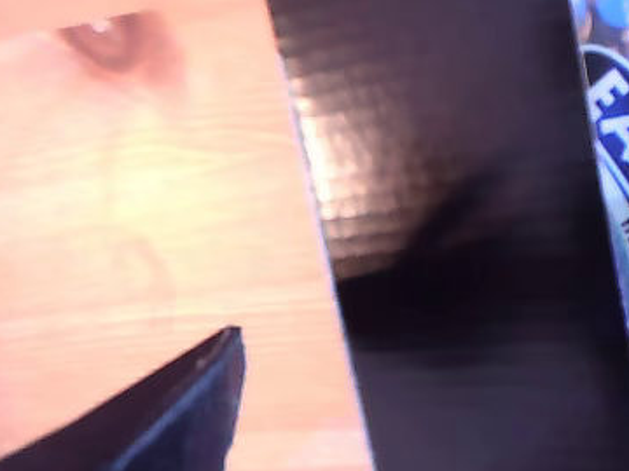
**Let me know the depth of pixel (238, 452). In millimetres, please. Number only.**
266

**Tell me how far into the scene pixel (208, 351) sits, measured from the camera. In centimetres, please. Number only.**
12.4

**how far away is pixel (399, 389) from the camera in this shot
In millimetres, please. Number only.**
145

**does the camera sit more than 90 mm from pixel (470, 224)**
yes

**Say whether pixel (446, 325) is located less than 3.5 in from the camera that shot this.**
no

